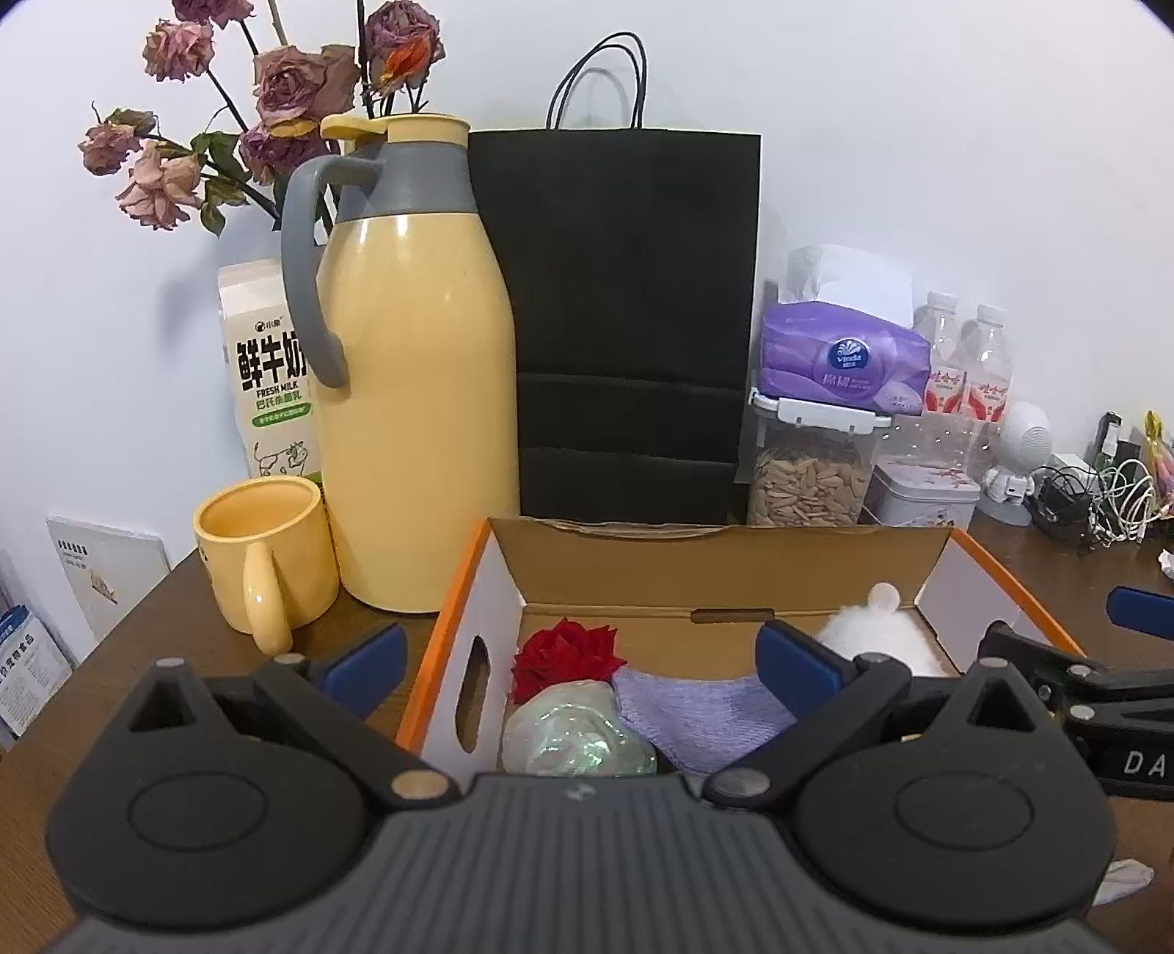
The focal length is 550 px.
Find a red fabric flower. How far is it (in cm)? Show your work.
Location: (565, 653)
Edge pixels: (512, 668), (614, 643)
Size in the image = √((614 − 512)² + (668 − 643)²) = 105 px
Physical size ≈ 5.5 cm
Depth = focal length × physical size / size in the image = 550 × 5.5 / 105 = 28.8 cm
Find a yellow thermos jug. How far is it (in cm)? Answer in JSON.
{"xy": [411, 381], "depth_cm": 28.8}
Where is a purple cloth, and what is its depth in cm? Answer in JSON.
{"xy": [697, 712], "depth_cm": 26.6}
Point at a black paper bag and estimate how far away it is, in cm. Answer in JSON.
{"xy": [631, 323], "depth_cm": 40.6}
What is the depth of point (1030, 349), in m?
0.463
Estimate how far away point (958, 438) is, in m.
0.471
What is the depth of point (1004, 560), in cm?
41.3
